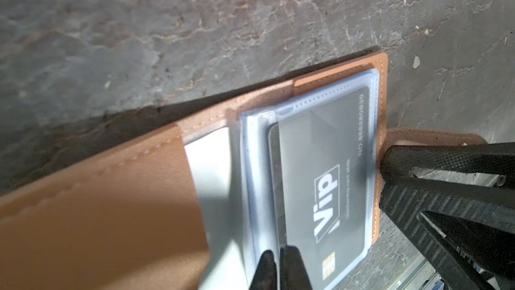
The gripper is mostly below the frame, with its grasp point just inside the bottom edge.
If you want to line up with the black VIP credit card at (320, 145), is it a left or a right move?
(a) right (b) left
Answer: (a) right
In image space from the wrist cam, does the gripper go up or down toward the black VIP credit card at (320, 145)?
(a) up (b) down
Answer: (a) up
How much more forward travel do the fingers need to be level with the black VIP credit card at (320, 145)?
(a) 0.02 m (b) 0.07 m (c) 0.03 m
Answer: (c) 0.03 m
